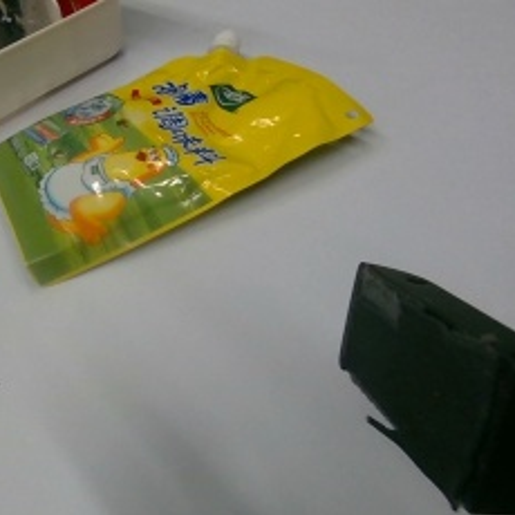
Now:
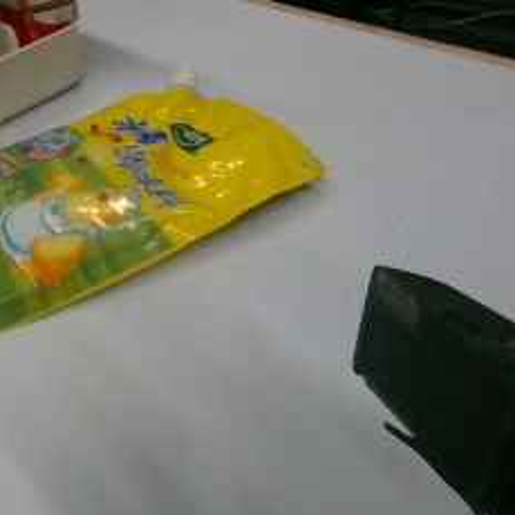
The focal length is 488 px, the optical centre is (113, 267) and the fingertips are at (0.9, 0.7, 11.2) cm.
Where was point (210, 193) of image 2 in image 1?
[250, 148]
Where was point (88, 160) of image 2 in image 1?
[127, 123]
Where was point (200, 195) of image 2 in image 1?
[239, 152]
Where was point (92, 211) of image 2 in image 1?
[131, 170]
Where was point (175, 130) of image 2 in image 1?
[216, 91]
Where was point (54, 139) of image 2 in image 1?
[96, 106]
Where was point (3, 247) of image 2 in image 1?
[45, 207]
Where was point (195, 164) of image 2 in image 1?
[236, 122]
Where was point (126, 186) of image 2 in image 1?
[165, 146]
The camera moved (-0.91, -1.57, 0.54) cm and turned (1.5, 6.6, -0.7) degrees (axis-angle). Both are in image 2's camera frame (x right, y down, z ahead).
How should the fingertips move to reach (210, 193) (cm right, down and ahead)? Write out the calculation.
In image 1: (250, 148)
Lens distortion: small
With the camera's turn undone = (250, 148) rotated by (-1.5, -6.6, 0.7) degrees = (192, 166)
Disparity in y = 166 - 193 = -27 px
Pixels from centre = 166 - 267 = -101 px
Depth = (focal length * move down - pixels from centre * move ahead) / disparity = (488 * (-1.57) - (-101) * 0.54) / (-27) = (-766.16 - (-54.54)) / (-27) = -711.62 / (-27) = 26.4 cm
Right of the camera = (x - centre x) * depth / focal length = (210 - 113) * 26.4 / 488 = 5.2 cm
Down from the camera = (y - centre y) * depth / focal length = (193 - 267) * 26.4 / 488 = -4.0 cm
Offset = (right, down, depth) - fingertips = (5.2, -4.0, 26.4) - (0.9, 0.7, 11.2) = (4.3, -4.7, 15.2) cm
Is that point where the fingertips would close? no
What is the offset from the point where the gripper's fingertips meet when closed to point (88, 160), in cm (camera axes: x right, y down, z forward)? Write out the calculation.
In image 1: (127, 123)
Lens distortion: small
With the camera's turn undone = (127, 123) rotated by (-1.5, -6.6, 0.7) degrees = (72, 136)
Disparity in y = 136 - 160 = -24 px
Pixels from centre = 136 - 267 = -131 px
Depth = (focal length * move down - pixels from centre * move ahead) / disparity = (488 * (-1.57) - (-131) * 0.54) / (-24) = (-766.16 - (-70.74)) / (-24) = -695.42 / (-24) = 29.0 cm
Right of the camera = (x - centre x) * depth / focal length = (88 - 113) * 29.0 / 488 = -1.5 cm
Down from the camera = (y - centre y) * depth / focal length = (160 - 267) * 29.0 / 488 = -6.4 cm
Offset = (right, down, depth) - fingertips = (-1.5, -6.4, 29.0) - (0.9, 0.7, 11.2) = (-2.4, -7.1, 17.8) cm
Is that point where the fingertips would close? no
